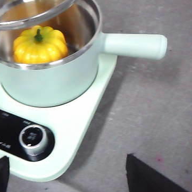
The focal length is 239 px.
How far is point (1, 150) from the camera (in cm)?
30.6
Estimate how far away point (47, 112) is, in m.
0.332
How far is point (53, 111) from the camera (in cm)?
33.2
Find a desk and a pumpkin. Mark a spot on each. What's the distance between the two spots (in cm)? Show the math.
Desk: at (179, 117), depth ≈ 37.3 cm
Pumpkin: at (40, 43), depth ≈ 33.5 cm
Gap in the image plane ≈ 23.6 cm
Depth gap = 37.3 − 33.5 = 3.8 cm
Straight-line distance = √(gap in the image plane² + depth gap²) = √(23.6² + 3.8²) = 23.9 cm
